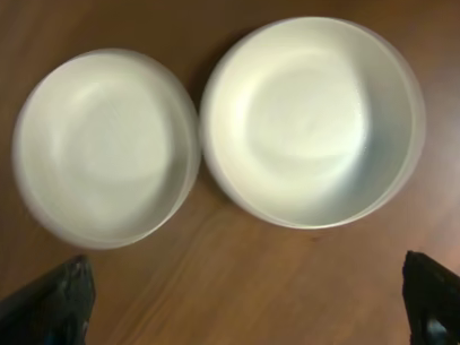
Sideways, where's the white bowl at (312, 112) compared to the fingertips? Give it in centimeters.
right: 7.6 centimetres
find the forward offset of the white bowl at (312, 112) from the fingertips along the approach axis
Give it in centimeters.
roughly 29.9 centimetres
